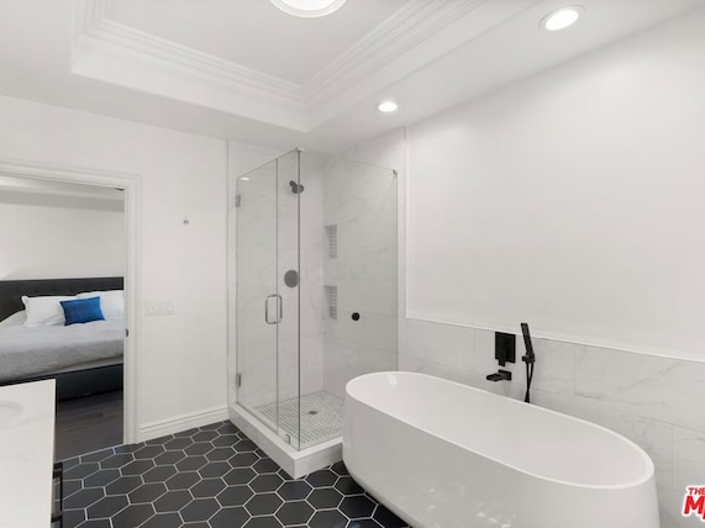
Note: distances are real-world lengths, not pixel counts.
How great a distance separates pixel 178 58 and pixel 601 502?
10.3 ft

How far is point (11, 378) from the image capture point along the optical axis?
3524 millimetres

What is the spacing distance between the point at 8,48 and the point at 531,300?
3.12m

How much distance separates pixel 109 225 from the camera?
19.4 ft

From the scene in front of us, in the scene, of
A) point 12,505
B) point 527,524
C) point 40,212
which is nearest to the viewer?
point 12,505

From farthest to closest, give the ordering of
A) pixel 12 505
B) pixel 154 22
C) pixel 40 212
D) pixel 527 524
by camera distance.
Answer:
pixel 40 212, pixel 154 22, pixel 527 524, pixel 12 505

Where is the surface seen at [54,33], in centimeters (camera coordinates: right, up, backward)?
(-142, 110, -177)

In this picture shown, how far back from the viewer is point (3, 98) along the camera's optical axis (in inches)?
92.2

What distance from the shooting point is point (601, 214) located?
6.46 ft

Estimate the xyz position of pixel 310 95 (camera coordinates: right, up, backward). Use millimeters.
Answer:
(-333, 1327, -2947)

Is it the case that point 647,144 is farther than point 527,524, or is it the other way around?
point 647,144

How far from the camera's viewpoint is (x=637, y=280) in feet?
6.09

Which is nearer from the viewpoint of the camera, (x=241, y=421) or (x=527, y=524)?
(x=527, y=524)

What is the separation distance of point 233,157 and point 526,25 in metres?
2.43

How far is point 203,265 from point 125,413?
126 centimetres

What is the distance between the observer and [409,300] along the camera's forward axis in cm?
301

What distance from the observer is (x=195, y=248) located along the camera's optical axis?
10.3 ft

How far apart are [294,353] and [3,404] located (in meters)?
1.81

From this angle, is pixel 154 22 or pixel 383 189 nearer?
pixel 154 22

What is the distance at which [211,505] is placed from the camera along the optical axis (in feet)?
6.97

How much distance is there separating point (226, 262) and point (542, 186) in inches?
99.4

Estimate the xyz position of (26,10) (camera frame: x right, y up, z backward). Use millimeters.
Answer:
(-1410, 1097, -1598)

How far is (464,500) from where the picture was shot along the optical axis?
1.57 meters
